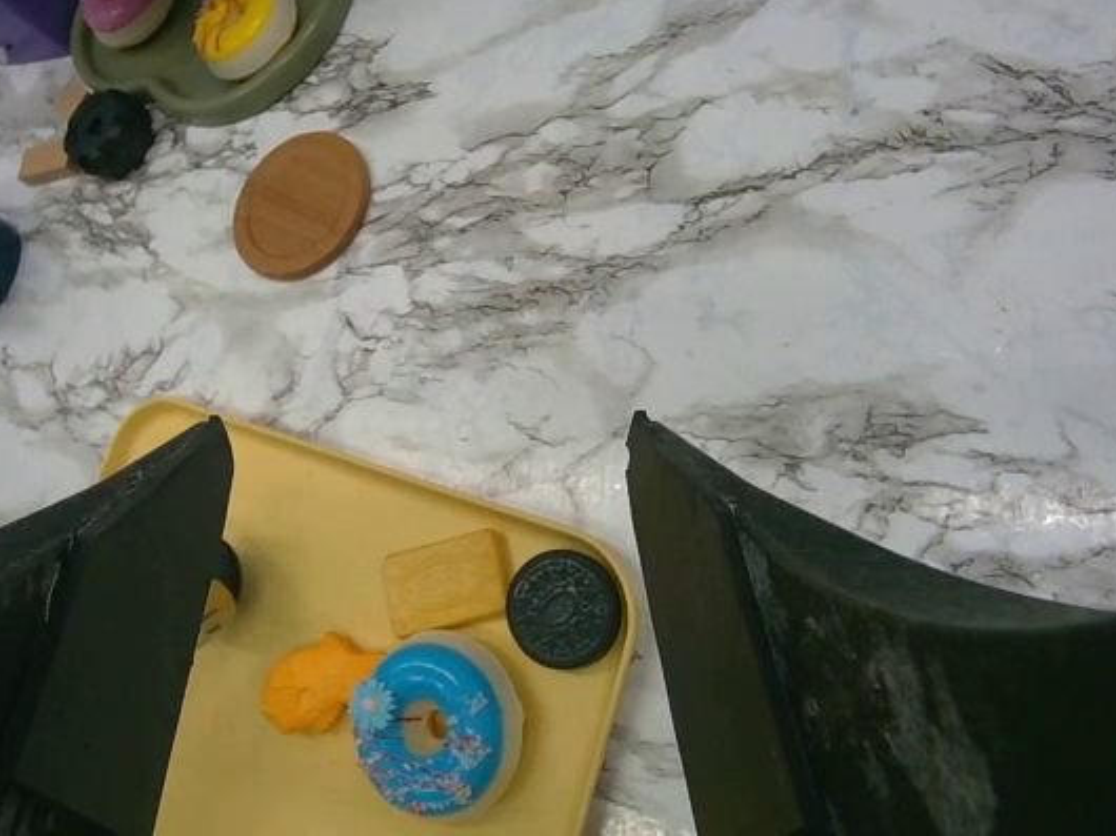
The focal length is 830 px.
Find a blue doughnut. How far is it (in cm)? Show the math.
Pixel: (451, 778)
Edge pixels: (354, 724), (521, 724)
Apparent span = 521 - 354 = 167 px
True span ≈ 6.5 cm
Distance from the camera = focal length · true span / apparent span = 830 · 6.5 / 167 = 32.3 cm
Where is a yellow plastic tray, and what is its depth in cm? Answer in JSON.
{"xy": [316, 519], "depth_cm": 40.0}
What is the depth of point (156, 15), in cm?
57.0
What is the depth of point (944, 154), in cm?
32.9
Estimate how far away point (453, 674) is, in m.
0.318
